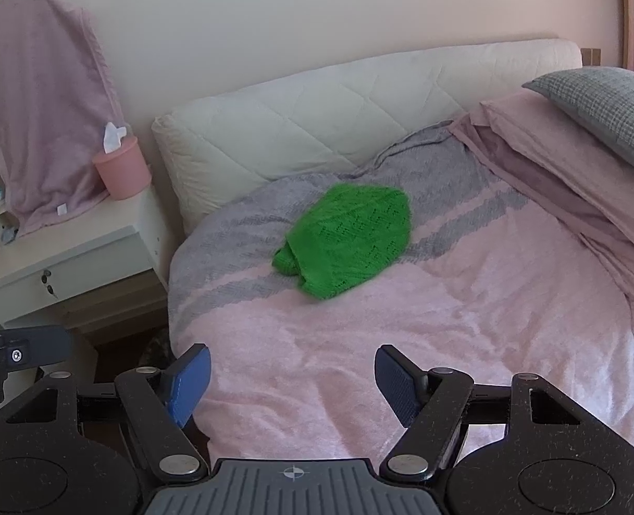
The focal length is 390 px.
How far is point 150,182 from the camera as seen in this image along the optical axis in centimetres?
97.0

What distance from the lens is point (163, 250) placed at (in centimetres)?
100.8

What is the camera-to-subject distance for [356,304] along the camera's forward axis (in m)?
0.637

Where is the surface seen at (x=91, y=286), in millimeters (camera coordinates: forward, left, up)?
(903, 591, -76)

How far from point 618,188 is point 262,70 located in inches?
36.08

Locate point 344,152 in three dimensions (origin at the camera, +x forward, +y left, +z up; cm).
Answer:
(98.5, -7.3, 27.1)

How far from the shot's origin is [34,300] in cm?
87.2

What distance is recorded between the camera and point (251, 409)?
50.2 centimetres

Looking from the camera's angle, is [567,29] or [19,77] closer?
[19,77]

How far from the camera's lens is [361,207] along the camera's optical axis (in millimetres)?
762

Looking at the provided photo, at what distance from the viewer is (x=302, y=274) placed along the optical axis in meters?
0.689

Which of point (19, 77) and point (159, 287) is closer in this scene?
point (19, 77)

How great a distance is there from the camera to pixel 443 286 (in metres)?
0.649

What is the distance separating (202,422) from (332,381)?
203mm

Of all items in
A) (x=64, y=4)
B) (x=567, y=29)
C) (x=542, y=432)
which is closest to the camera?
(x=542, y=432)

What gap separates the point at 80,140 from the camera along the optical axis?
34.97 inches

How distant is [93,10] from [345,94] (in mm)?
722

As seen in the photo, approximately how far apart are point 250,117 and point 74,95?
0.488 metres

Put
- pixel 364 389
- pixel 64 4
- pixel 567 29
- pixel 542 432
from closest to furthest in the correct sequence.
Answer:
pixel 542 432, pixel 364 389, pixel 64 4, pixel 567 29

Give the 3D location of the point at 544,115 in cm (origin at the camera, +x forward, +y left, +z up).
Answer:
(74.9, -52.9, 32.5)

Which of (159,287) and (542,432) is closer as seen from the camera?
(542,432)

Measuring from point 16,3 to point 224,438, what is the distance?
1125mm

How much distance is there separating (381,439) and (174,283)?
1.919ft
